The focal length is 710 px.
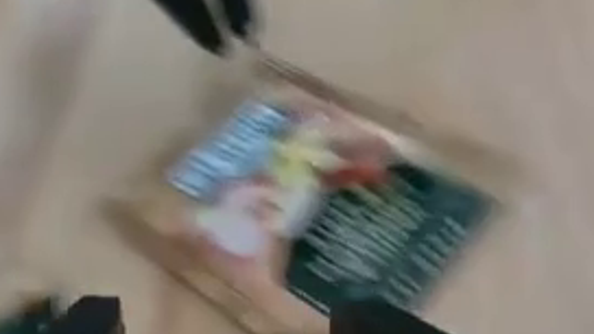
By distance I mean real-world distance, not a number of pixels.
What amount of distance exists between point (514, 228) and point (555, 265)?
11mm

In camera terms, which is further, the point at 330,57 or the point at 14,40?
the point at 14,40

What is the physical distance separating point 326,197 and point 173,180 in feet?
0.130

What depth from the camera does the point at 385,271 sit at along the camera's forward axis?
6.04 inches

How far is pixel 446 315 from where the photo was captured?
147 millimetres

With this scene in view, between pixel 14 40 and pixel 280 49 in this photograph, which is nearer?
pixel 280 49

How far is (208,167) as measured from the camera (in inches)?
7.08

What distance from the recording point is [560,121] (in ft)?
0.572

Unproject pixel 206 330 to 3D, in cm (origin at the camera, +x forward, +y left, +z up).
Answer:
(15.1, 2.0, -3.5)

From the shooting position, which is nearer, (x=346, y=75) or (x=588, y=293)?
(x=588, y=293)

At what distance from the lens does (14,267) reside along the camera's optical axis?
16.9 centimetres

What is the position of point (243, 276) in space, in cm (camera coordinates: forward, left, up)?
(15.8, 1.2, -2.4)

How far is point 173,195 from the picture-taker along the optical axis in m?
0.176

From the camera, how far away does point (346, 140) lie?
180 mm

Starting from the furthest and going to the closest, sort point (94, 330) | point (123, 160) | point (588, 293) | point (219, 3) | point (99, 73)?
point (99, 73) > point (123, 160) > point (219, 3) > point (588, 293) > point (94, 330)

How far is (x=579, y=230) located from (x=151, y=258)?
0.299 feet

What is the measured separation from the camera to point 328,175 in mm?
173

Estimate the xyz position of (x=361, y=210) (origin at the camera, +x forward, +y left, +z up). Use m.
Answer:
(0.165, -0.013, -0.010)

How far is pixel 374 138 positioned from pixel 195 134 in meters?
0.047

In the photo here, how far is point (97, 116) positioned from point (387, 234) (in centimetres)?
9.2

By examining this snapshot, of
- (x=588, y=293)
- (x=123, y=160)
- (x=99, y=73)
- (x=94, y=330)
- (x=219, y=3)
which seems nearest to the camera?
(x=94, y=330)

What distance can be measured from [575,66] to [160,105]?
0.105 metres

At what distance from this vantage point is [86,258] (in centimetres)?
16.8
